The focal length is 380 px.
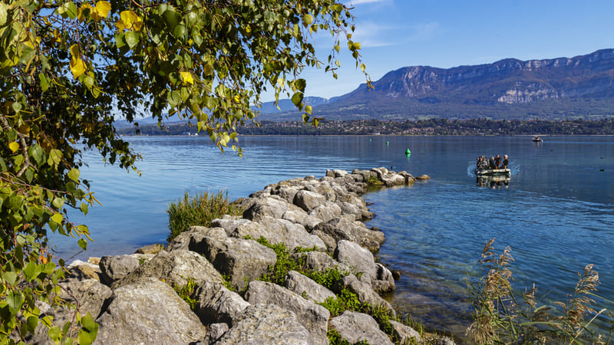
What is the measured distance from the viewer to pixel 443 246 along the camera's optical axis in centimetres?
1816

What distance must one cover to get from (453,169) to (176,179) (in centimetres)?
3942

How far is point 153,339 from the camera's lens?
6070mm

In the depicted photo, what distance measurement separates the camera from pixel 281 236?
42.5ft

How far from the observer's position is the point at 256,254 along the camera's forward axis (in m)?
9.90

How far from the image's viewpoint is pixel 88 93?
6.00 m

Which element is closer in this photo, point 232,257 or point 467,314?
point 232,257

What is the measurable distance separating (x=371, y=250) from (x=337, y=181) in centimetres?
1937

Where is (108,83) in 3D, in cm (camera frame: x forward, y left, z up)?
(692, 362, 163)

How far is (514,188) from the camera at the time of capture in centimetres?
3888

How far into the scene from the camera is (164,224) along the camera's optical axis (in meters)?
21.8

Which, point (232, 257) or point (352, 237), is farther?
point (352, 237)

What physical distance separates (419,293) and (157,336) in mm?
9243

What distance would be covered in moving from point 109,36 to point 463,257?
15.4 metres

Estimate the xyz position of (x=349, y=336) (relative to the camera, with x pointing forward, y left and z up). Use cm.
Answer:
(773, -87, -336)

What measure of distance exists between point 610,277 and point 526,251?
3449 millimetres

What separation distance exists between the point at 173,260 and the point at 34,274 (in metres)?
6.50

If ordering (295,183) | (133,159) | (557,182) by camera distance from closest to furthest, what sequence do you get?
(133,159)
(295,183)
(557,182)

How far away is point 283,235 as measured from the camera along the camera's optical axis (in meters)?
13.1

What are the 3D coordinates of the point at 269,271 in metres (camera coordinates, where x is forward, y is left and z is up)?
(9.88, 0.97, -2.57)

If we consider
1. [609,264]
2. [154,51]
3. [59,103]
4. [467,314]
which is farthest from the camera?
[609,264]

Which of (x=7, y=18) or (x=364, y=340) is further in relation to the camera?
(x=364, y=340)

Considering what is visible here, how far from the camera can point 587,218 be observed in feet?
81.3
